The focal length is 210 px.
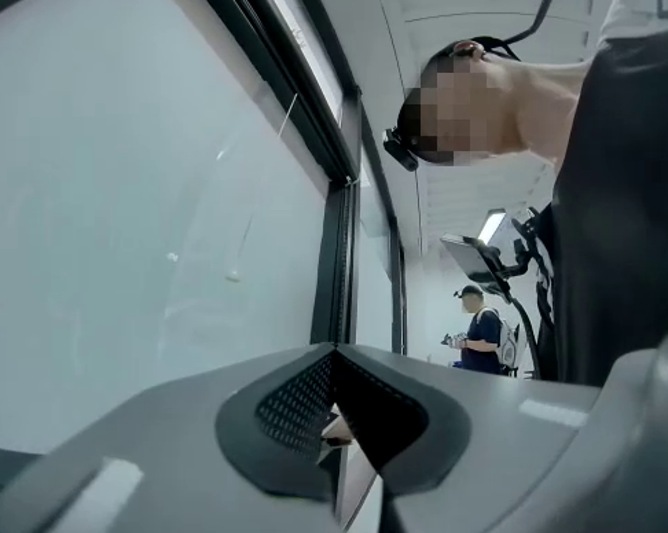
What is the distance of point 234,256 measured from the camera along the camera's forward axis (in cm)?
35.4

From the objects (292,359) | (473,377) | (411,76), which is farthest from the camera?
(411,76)

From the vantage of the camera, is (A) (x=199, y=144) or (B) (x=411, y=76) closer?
(A) (x=199, y=144)

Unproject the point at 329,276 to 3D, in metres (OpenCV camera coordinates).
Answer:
(-0.015, 0.032, 0.628)

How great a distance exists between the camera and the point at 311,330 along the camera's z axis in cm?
57.9

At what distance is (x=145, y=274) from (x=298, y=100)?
1.683 feet

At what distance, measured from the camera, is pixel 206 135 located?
282mm

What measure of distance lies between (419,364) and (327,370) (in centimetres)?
4.5

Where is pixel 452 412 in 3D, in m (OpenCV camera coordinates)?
(0.036, 0.046, 0.052)

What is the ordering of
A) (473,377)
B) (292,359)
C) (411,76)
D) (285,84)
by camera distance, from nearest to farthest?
1. (473,377)
2. (292,359)
3. (285,84)
4. (411,76)

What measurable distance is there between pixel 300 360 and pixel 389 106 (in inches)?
67.81

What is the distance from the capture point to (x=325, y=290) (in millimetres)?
615

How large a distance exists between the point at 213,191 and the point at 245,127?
0.176m

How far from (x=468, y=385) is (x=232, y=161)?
1.447 feet

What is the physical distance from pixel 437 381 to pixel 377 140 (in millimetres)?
1878

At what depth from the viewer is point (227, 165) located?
331mm

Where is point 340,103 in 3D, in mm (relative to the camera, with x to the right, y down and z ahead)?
(35, -1006, 1061)

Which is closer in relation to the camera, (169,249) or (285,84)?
(169,249)

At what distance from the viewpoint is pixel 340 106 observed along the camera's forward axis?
105.7 centimetres

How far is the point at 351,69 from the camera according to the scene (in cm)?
100.6

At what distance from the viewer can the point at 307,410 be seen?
8.6cm

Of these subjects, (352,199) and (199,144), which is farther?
(352,199)

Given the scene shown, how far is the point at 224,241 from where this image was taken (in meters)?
0.334
